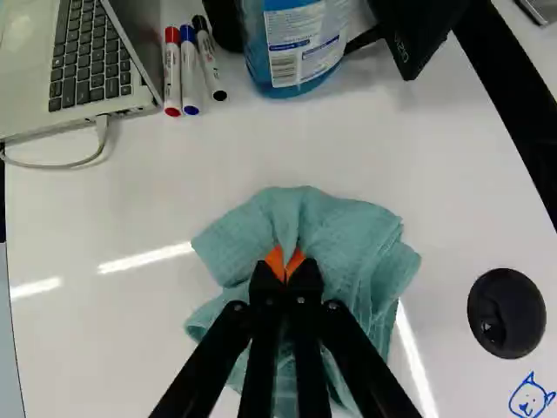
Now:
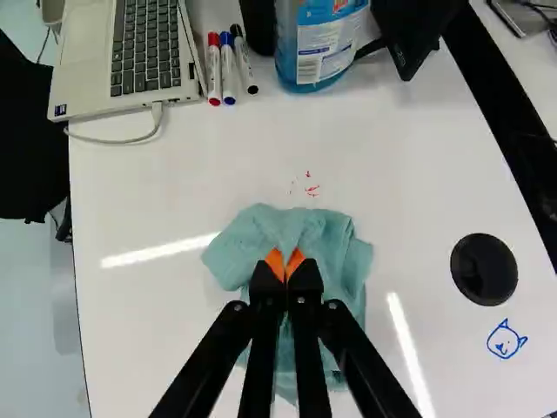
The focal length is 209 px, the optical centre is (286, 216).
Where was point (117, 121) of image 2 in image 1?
[58, 141]
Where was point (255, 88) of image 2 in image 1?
[222, 93]
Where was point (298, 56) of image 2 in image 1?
[270, 52]
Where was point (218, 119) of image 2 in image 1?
[178, 132]
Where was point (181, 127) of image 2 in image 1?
[133, 145]
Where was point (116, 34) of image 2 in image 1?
[58, 35]
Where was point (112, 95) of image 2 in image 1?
[51, 109]
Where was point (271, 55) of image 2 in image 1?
[241, 52]
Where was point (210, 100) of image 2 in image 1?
[166, 110]
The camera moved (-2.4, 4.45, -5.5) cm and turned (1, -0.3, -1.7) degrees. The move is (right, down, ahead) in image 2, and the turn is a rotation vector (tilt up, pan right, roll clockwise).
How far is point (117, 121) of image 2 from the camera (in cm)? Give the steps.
Same point in image 1: (58, 141)
Lens distortion: too large to triangulate
Estimated depth ≈ 30.0 cm
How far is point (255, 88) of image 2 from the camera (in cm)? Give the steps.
Same point in image 1: (222, 93)
Lens distortion: small
With the camera's turn undone = (222, 93) rotated by (-1, 0.3, 1.7) degrees = (227, 96)
Shift in x = 227 − 255 = -28 px
Pixels from centre = 227 − 286 = -59 px
Depth = (focal length × move right − pixels from centre × move ahead) ÷ shift = (209 × (-2.4) − (-59) × (-5.5)) ÷ (-28) = (-501.6 − 324.5) ÷ (-28) = -826.1 ÷ (-28) = 29.5 cm
